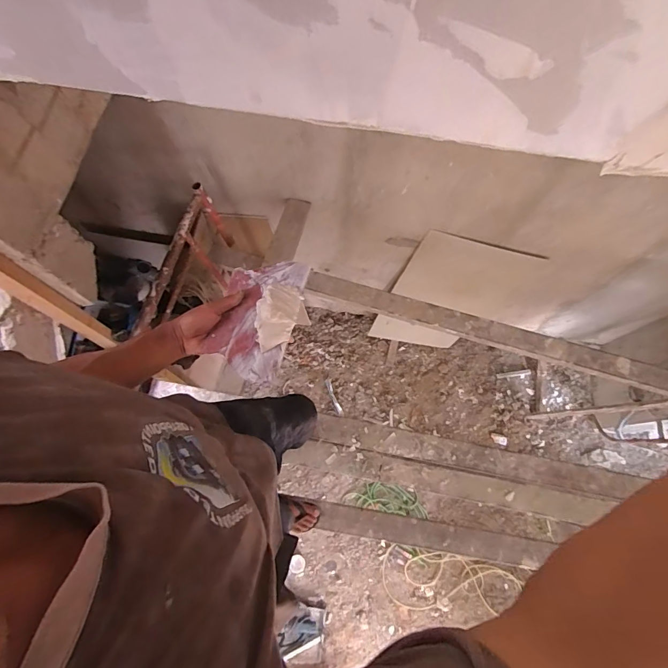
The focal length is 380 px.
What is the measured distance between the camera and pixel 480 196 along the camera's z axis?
1613 millimetres

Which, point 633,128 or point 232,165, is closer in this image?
point 633,128

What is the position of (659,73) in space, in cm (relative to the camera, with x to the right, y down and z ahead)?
(21.3, -17.1, 25.2)

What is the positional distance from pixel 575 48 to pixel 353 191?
1.580 metres

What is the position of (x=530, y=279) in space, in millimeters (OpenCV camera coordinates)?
(1130, -315, 2206)

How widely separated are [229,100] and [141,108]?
1.353 meters

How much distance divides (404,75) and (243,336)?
1.508 feet

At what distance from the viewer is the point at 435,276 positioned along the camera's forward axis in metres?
2.396

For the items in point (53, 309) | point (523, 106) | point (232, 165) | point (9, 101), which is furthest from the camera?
point (232, 165)

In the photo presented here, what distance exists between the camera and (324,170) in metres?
1.611

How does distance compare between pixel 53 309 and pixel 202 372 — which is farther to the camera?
pixel 202 372

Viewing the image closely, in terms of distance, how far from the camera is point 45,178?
0.788 meters

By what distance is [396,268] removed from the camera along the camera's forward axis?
236.1cm

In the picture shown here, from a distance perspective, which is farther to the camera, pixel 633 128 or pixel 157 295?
pixel 157 295

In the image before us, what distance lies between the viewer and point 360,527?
1418 millimetres

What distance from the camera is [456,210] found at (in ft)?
5.727

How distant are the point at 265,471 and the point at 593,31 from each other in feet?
1.864

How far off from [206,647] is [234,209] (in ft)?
6.796

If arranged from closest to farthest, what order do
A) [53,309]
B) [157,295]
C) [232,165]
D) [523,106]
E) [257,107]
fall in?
[523,106], [257,107], [53,309], [157,295], [232,165]

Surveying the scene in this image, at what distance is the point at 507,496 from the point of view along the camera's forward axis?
55.77 inches

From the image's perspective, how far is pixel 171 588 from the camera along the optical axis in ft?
0.657

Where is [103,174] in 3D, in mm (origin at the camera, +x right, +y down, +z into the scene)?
(-1123, -776, 1872)

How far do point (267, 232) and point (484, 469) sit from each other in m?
1.563
